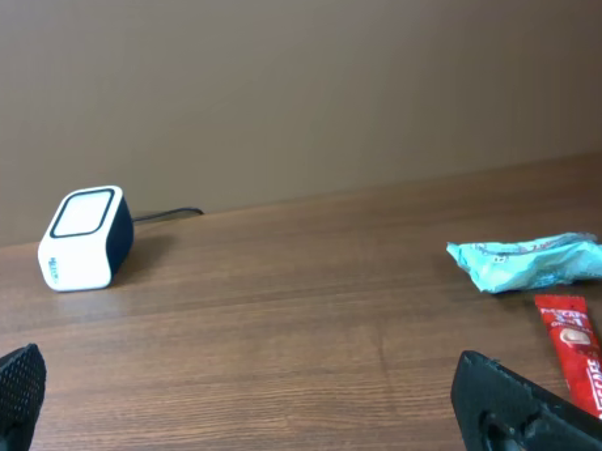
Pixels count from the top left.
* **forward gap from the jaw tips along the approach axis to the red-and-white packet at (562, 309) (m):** 0.199
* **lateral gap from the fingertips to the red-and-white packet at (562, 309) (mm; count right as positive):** 244
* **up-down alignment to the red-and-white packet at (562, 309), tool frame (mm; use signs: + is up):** -133
